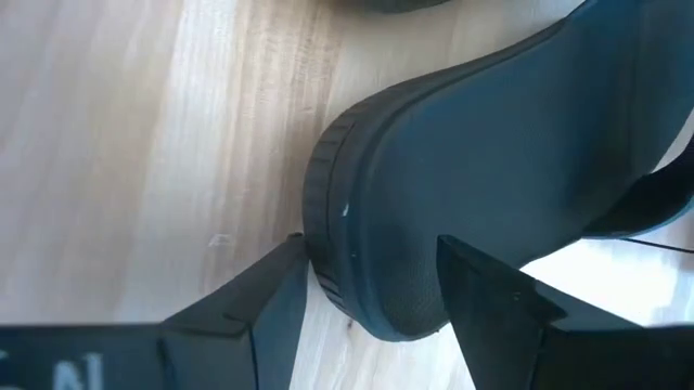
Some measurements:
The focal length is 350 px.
How far do the fingertips need to slide left or right to match up with the black slide at column 500, row 153 in cm? No need to be exact.

Right by 5 cm

How far ahead of the fingertips, along the gripper's axis, is the black slide at column 500, row 153 in cm? No need to be exact.

4 cm

Tool frame: the black slide at column 500, row 153's up/down offset from the tool axis in cm? No need to be exact.

Up by 2 cm

